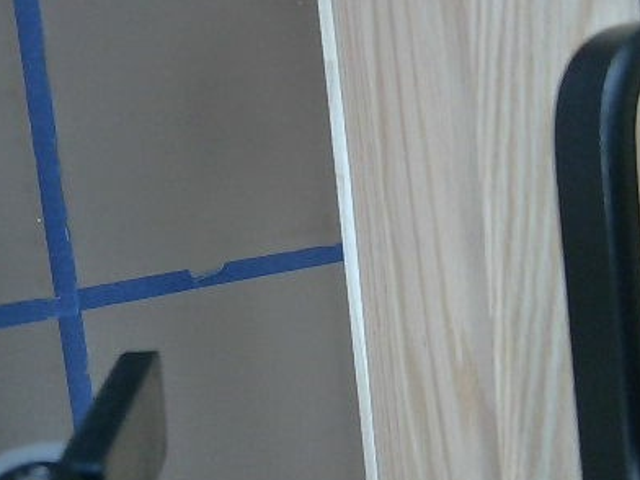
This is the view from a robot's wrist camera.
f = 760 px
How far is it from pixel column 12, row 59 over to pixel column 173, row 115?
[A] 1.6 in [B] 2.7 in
B

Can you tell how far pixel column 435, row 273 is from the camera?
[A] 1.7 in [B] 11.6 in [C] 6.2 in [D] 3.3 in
B

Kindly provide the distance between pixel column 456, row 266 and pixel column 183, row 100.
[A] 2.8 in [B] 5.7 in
B

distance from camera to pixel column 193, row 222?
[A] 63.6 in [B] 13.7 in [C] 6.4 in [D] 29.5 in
B

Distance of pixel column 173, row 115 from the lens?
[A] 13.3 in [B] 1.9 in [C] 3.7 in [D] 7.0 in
A

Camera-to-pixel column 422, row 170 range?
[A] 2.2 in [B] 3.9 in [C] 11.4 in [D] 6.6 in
C

